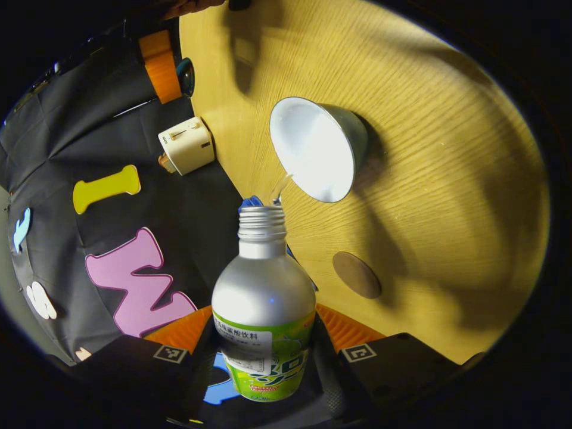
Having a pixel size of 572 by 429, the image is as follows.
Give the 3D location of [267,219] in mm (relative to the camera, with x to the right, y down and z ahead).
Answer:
(-10, 3, 103)

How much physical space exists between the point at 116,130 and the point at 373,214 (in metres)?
0.876

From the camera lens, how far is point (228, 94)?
0.943 feet

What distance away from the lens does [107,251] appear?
0.401m

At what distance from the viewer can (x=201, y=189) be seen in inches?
24.12

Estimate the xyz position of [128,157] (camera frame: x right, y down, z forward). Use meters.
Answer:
(-0.616, -0.271, 0.533)

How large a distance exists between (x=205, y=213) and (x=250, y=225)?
0.540 meters

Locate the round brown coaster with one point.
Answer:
[357, 274]

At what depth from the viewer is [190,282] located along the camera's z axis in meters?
0.475

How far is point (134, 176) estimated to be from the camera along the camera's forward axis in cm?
53.6

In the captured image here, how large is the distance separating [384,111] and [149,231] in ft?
2.115

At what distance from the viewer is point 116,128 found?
0.445 metres

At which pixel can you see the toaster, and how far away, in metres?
(186,146), 0.496 metres

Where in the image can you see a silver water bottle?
[264, 298]

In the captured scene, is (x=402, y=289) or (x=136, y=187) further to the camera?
(x=136, y=187)

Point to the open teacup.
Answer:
[318, 149]

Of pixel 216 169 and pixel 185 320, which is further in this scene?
pixel 216 169

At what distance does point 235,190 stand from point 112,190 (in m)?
0.484

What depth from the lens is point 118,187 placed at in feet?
1.619

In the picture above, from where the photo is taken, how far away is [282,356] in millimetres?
85

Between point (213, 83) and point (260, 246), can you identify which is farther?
point (213, 83)
